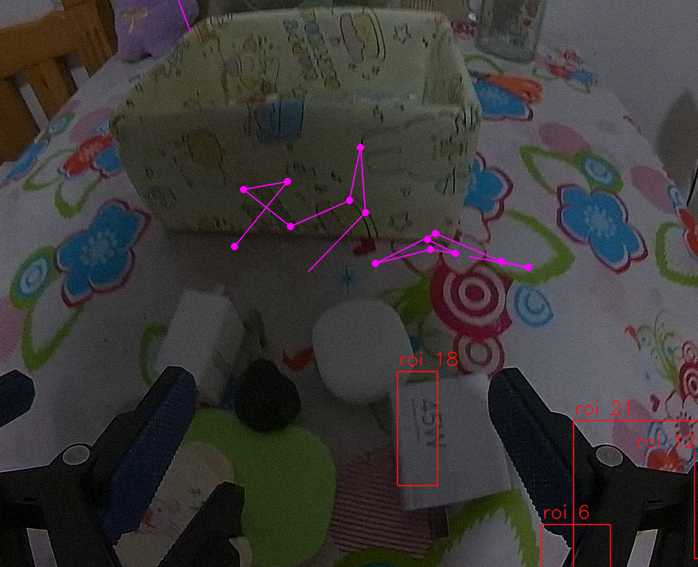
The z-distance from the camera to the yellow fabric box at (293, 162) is 191mm.
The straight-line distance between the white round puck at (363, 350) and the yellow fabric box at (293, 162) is 98mm.
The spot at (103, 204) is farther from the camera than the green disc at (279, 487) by 113mm.
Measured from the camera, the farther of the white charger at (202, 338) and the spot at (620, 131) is the spot at (620, 131).
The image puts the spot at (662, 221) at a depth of 252mm.
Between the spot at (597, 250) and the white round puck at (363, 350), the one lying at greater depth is the spot at (597, 250).
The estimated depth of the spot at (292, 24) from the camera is 255mm.
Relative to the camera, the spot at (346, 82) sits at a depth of 293mm.
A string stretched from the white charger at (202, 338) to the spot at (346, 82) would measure 231mm.
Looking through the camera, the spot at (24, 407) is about 118mm away.
